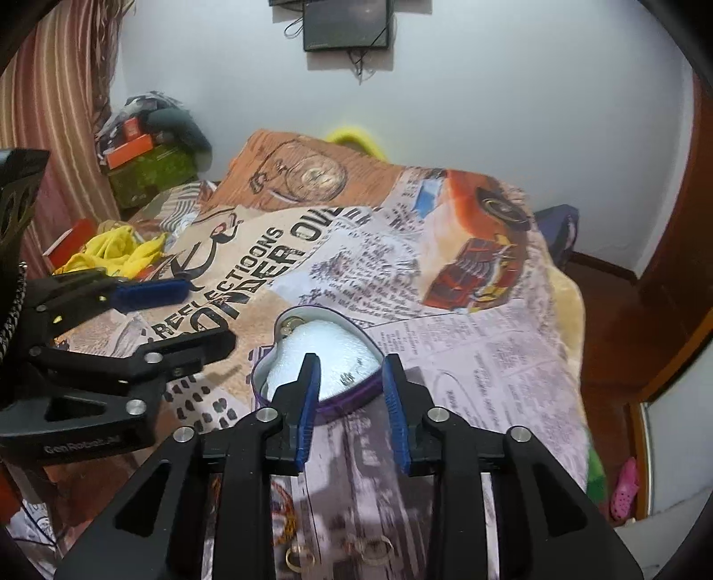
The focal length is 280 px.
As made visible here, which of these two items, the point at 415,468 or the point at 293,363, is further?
the point at 293,363

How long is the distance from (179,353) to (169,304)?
69mm

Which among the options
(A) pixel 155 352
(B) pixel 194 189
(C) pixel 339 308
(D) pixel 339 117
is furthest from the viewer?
(D) pixel 339 117

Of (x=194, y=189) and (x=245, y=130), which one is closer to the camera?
(x=194, y=189)

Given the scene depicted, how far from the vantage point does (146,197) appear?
1004 millimetres

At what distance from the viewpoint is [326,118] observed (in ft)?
3.863

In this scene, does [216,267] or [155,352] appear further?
[216,267]

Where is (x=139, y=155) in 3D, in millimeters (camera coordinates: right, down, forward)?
(-1120, -746, 1019)

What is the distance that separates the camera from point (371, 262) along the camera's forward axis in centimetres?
31.9

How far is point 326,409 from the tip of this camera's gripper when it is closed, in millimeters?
67

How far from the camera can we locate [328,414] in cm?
18.4

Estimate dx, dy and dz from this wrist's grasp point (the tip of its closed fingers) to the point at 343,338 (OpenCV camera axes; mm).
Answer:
(-4, 0, 99)

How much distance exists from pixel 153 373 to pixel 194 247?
28.4 cm

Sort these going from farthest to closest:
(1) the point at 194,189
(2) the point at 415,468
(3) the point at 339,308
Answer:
1. (1) the point at 194,189
2. (3) the point at 339,308
3. (2) the point at 415,468

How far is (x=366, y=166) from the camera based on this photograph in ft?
2.220

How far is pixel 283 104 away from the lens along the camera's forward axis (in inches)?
45.31

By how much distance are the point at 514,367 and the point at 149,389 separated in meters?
0.268

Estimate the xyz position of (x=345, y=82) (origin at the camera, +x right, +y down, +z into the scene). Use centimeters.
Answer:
(-1.2, -100.7, 102.2)

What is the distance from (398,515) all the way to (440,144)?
1.388m

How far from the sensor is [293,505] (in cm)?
14.0

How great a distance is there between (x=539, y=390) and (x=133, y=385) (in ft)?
0.942

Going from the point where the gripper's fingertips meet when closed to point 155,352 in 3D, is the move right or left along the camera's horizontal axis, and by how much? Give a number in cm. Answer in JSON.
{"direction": "left", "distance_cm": 8.3}

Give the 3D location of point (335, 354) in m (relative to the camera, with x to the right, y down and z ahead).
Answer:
(-0.009, 0.048, 0.216)

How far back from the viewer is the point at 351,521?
0.131 meters

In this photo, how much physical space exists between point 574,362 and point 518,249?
0.219m

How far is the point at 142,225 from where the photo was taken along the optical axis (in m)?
0.824

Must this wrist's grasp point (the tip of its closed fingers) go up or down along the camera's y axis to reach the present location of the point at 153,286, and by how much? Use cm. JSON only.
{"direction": "up", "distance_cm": 4.2}
